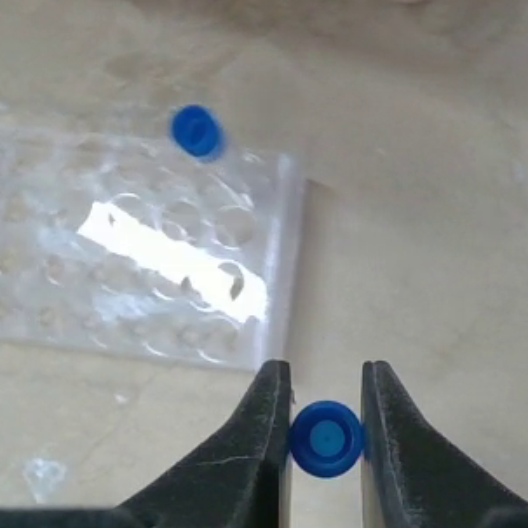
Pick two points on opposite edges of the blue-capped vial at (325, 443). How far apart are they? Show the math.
True span ≈ 1.2 cm
Endpoints: (325, 401), (325, 476)
Apparent span = 476 − 401 = 75 px
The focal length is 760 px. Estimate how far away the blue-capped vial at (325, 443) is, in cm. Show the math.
Depth = focal length × true span ÷ apparent span = 760 × 1.2 ÷ 75 = 12.2 cm
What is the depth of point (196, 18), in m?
0.30
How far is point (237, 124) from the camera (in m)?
0.29
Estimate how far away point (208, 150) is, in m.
0.21
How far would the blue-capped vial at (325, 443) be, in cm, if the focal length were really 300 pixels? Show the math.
Depth = focal length × true span ÷ apparent span = 300 × 1.2 ÷ 75 = 4.8 cm
